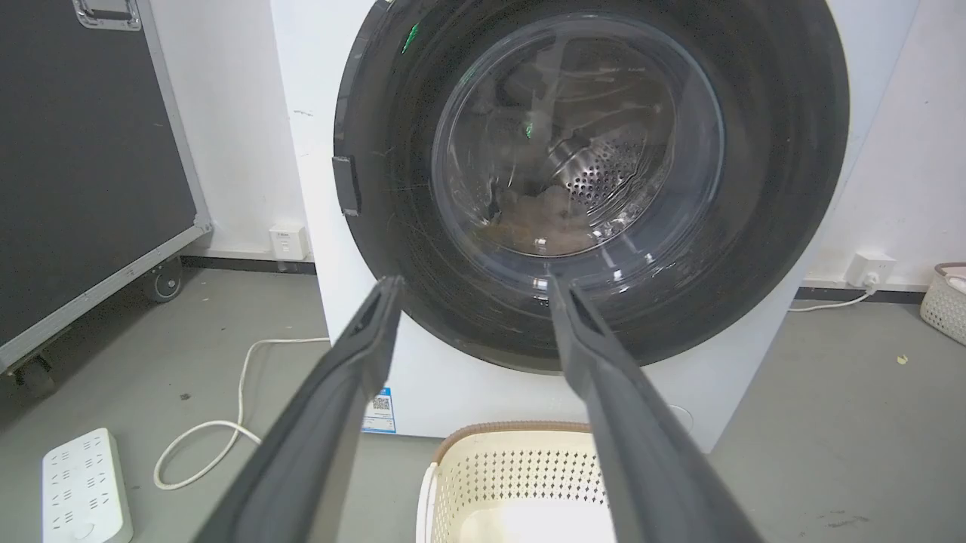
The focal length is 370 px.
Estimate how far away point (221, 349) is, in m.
0.853
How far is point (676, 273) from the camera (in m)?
0.427
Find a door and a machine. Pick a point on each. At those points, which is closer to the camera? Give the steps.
Door: pixel (769, 188), depth ≈ 35.7 cm
Machine: pixel (309, 151), depth ≈ 40.3 cm
Depths: 35.7 < 40.3
Answer: door
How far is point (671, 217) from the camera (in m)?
0.441
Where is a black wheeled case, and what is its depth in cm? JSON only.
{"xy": [75, 151], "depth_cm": 69.1}
